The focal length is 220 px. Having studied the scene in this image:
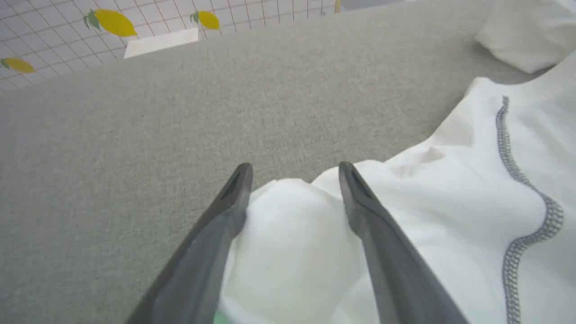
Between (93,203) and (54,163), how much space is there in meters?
0.063

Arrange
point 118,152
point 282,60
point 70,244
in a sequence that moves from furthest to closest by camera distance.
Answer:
1. point 282,60
2. point 118,152
3. point 70,244

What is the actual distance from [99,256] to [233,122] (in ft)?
0.397

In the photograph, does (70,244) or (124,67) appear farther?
(124,67)

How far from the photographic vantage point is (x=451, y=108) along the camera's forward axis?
0.168 meters

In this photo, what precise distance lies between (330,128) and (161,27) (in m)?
0.790

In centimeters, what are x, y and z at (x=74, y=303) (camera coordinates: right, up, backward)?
(-11.8, -8.4, -11.7)

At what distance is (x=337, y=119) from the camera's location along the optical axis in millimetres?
169

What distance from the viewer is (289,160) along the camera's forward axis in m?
0.153

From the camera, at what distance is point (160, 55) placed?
9.37 inches

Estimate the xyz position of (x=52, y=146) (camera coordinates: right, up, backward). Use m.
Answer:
(-0.196, 0.006, -0.179)

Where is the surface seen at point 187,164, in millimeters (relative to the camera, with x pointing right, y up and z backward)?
(-69, -7, -157)

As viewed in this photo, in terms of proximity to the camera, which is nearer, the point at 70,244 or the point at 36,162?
the point at 70,244

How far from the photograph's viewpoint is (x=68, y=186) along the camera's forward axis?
156mm

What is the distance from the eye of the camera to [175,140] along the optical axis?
17.0 centimetres

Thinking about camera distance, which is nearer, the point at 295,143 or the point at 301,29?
the point at 295,143

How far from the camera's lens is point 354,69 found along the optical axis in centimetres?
19.9

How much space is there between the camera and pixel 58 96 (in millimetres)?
217

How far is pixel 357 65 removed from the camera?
0.201 m

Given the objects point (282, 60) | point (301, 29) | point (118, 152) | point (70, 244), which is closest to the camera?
point (70, 244)

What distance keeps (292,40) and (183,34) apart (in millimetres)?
577

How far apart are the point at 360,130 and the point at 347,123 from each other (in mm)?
11

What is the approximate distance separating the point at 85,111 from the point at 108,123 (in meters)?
0.036
